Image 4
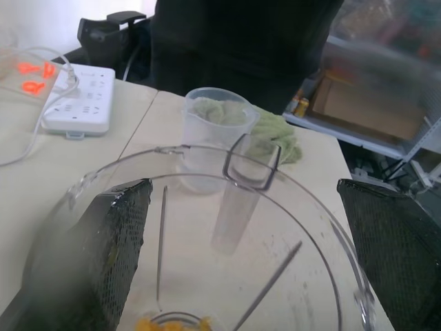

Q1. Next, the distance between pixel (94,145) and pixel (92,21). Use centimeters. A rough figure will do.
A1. 67 centimetres

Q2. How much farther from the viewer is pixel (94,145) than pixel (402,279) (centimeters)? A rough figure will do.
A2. 31 centimetres

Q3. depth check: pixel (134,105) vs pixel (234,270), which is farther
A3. Pixel (134,105)

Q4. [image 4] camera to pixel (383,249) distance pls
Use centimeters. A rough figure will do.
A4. 7 centimetres

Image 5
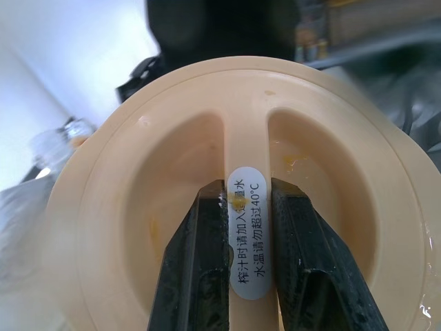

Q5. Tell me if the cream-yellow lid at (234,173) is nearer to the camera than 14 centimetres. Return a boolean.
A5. True

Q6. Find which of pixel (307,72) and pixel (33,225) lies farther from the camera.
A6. Pixel (33,225)

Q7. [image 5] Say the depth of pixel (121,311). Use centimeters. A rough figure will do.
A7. 8 centimetres

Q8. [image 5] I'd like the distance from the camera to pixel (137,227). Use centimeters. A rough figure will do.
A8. 10 centimetres

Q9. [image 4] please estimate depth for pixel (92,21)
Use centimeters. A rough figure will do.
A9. 85 centimetres

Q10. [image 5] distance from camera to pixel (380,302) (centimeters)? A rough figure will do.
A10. 8 centimetres

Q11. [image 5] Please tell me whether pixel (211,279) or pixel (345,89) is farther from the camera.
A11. Pixel (345,89)

